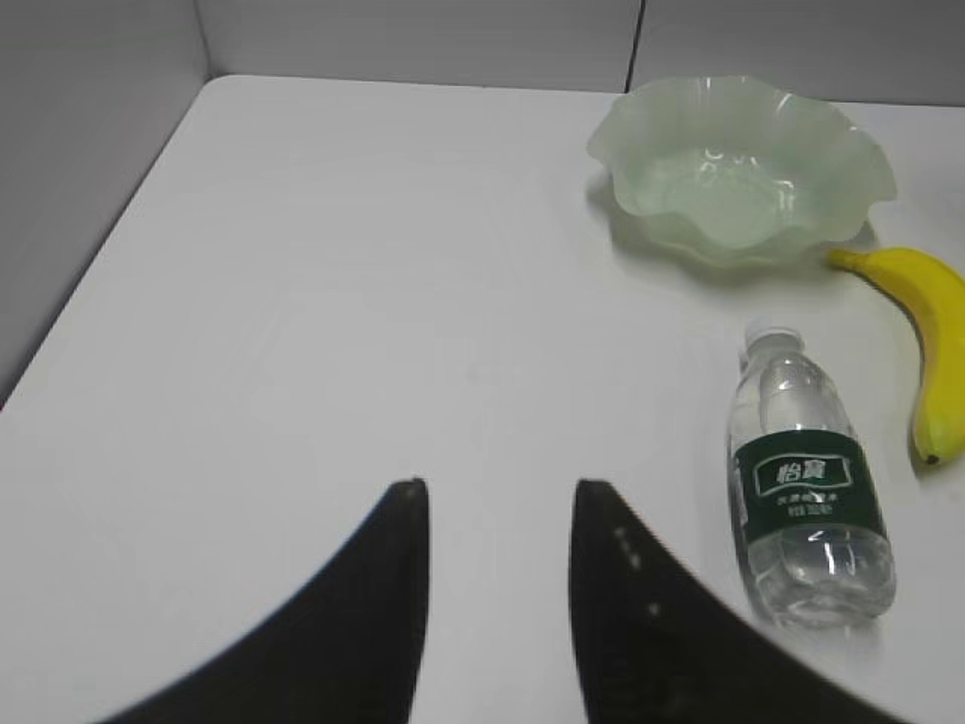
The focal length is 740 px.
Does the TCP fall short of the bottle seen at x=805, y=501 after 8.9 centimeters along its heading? yep
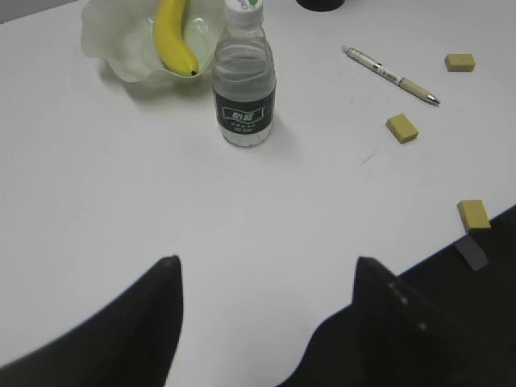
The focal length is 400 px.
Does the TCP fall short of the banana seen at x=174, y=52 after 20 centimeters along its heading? yep
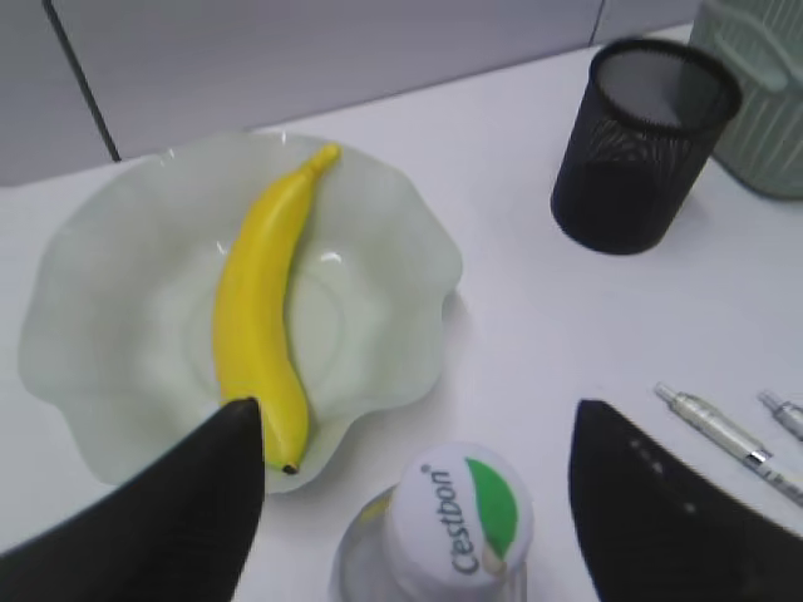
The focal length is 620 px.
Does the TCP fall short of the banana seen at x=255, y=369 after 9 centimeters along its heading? yep
